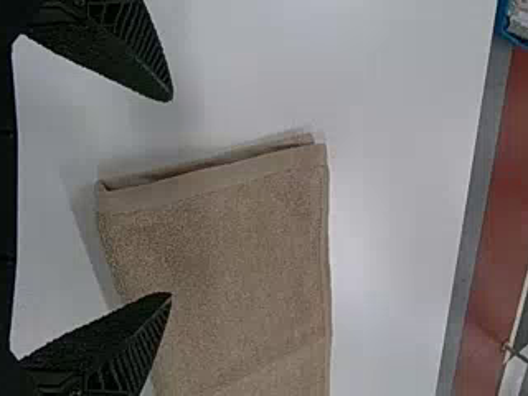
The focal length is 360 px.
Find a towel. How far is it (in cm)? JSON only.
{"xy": [213, 226], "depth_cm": 27.7}
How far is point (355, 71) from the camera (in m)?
0.310
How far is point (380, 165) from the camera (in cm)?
36.1
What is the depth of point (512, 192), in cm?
229.8
